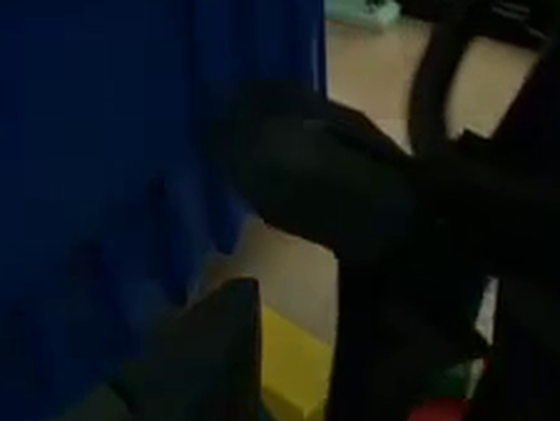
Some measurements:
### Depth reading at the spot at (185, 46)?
Approx. 25.5cm

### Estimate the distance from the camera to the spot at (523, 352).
Approx. 9.2cm

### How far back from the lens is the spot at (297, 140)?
Approx. 15.0cm

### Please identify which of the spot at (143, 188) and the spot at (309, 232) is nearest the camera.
The spot at (309, 232)

